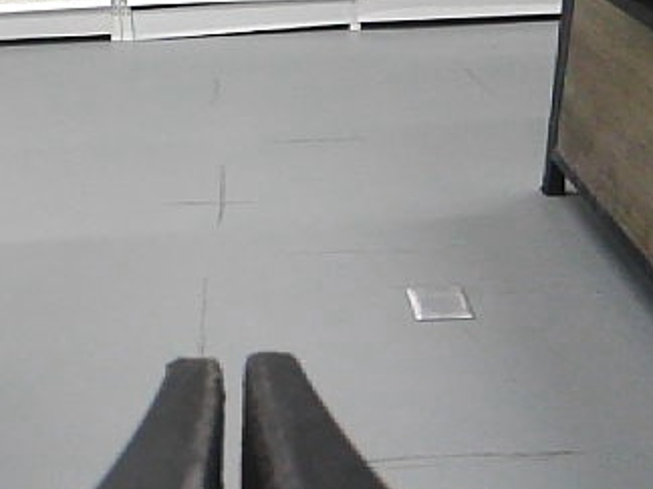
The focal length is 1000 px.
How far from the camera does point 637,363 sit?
6.063 ft

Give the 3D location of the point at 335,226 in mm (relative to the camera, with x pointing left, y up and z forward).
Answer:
(-20, 42, 2364)

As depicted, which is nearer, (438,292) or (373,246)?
(438,292)

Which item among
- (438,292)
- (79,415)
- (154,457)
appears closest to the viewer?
(154,457)

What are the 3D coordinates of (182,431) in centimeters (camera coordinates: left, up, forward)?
(1.4, -1.8, 9.7)

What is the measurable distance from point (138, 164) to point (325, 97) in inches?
29.58

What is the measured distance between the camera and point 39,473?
5.130 ft

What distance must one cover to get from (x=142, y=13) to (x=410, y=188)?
1.75m

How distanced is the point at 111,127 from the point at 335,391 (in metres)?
1.51

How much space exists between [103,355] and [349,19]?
2389 millimetres

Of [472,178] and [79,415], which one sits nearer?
[79,415]

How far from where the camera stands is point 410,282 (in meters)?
2.12

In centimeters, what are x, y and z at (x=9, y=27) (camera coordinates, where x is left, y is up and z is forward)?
(125.3, 86.0, 381.4)

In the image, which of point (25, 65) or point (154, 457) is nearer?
point (154, 457)

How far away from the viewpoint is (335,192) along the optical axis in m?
2.54

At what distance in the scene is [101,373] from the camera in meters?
1.81

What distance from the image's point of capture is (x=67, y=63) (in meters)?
3.59

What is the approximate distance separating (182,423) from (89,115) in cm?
308.8

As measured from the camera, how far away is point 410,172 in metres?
2.66

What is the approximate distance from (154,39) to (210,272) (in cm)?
197.2

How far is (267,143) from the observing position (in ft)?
9.33

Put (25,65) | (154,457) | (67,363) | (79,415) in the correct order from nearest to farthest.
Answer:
(154,457) → (79,415) → (67,363) → (25,65)

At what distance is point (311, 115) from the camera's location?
9.996ft
